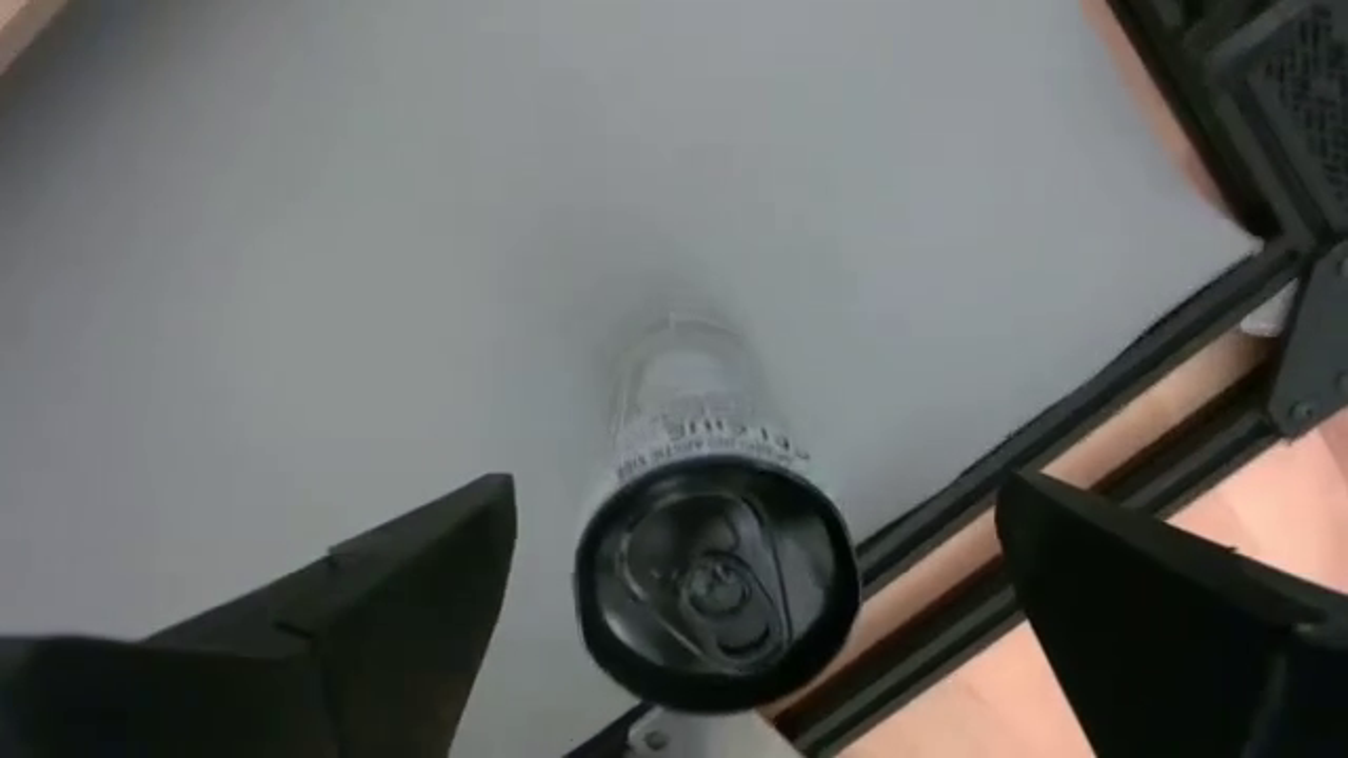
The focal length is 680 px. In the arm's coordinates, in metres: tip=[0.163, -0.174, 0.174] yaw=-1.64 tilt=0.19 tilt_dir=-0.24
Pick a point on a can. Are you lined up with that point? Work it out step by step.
Can: at (719, 586)
Where the gripper would land: (732, 475)
Error right in the image ≈ -0.002 m
Error up in the image ≈ -0.020 m
Image right, in the arm's axes = (cos(yaw), sin(yaw)) = (cos(-1.64), sin(-1.64)) = (-0.069, -0.998)
Image up, in the arm's axes = (-sin(yaw), cos(yaw)) = (0.998, -0.069)
Move = error right × image right + error up × image up = -0.002 × (-0.069, -0.998) + (-0.020) × (0.998, -0.069) = (-0.020, 0.003) m
New position = tip + move = (0.163, -0.174) + (-0.020, 0.003) = (0.143, -0.171) m
Distance to move = √((-0.020)² + 0.003²) = 0.02022 m
Lined up (within 0.02 m)? 0.02022 ≥ 0.02, so no
